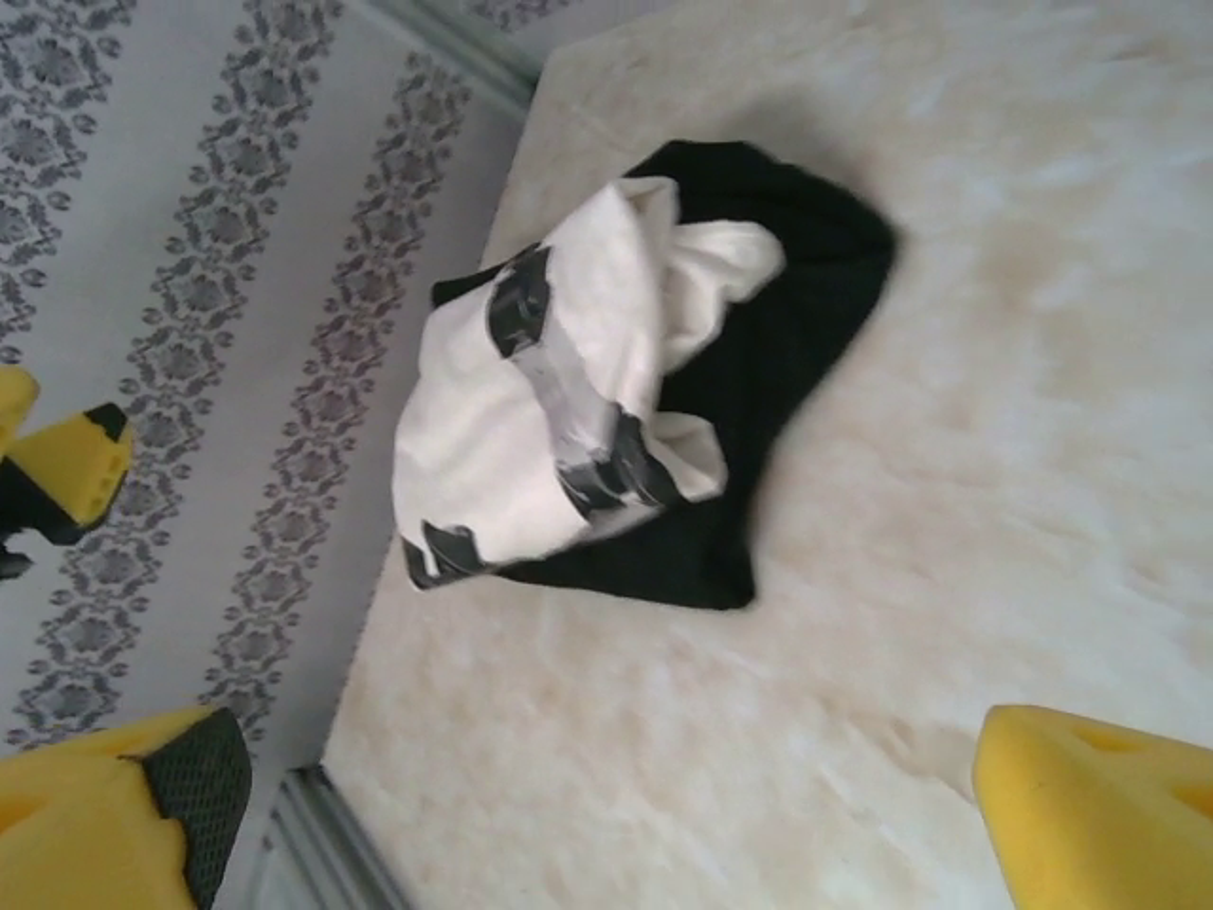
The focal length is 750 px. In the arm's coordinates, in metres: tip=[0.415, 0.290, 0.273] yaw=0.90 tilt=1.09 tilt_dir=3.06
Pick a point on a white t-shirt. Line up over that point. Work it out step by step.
White t-shirt: pixel (552, 399)
Going straight down, the gripper lands at: (1148, 752)
Error right in the image ≈ -0.209 m
Error up in the image ≈ 0.179 m
Image right, in the arm's axes = (cos(yaw), sin(yaw)) = (cos(0.90), sin(0.90)) = (0.622, 0.783)
Image up, in the arm's axes = (-sin(yaw), cos(yaw)) = (-0.783, 0.622)
Move = error right * image right + error up * image up = -0.209 * (0.622, 0.783) + 0.179 * (-0.783, 0.622) = (-0.270, -0.052) m
Target = tip + move = (0.415, 0.290) + (-0.270, -0.052) = (0.145, 0.238) m
Distance to move = sqrt((-0.270)^2 + (-0.052)^2) = 0.275 m
Lined up already (within 0.02 m)? 0.275 >= 0.02, so no
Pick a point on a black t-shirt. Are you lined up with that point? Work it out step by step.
Black t-shirt: pixel (796, 323)
Going straight down, the gripper lands at: (1148, 752)
Error right in the image ≈ -0.104 m
Error up in the image ≈ 0.212 m
Image right, in the arm's axes = (cos(yaw), sin(yaw)) = (cos(0.90), sin(0.90)) = (0.622, 0.783)
Image up, in the arm's axes = (-sin(yaw), cos(yaw)) = (-0.783, 0.622)
Move = error right * image right + error up * image up = -0.104 * (0.622, 0.783) + 0.212 * (-0.783, 0.622) = (-0.231, 0.050) m
Target = tip + move = (0.415, 0.290) + (-0.231, 0.050) = (0.184, 0.340) m
Distance to move = sqrt((-0.231)^2 + 0.050^2) = 0.236 m
Lined up (within 0.02 m)? 0.236 >= 0.02, so no
